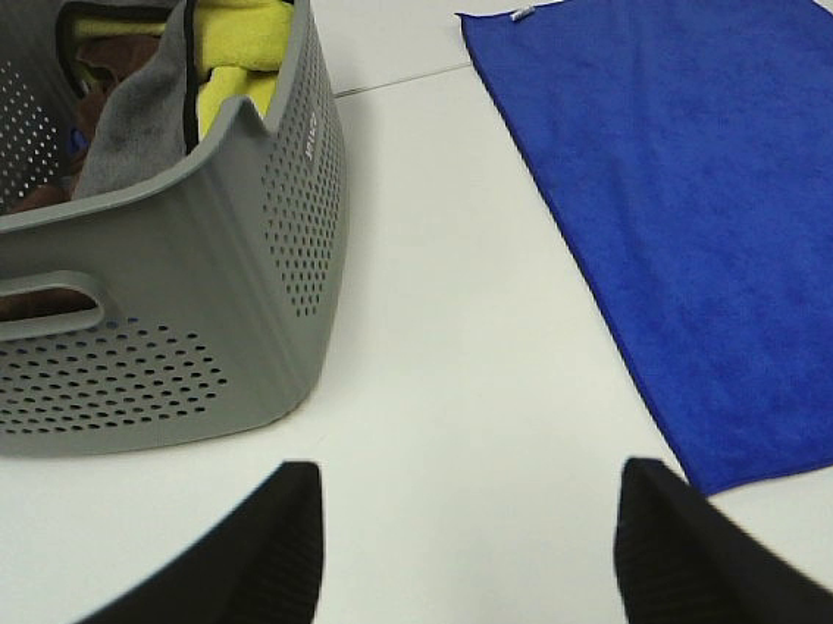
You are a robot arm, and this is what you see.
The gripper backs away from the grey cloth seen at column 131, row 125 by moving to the right.
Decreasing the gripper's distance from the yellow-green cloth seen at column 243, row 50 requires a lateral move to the left.
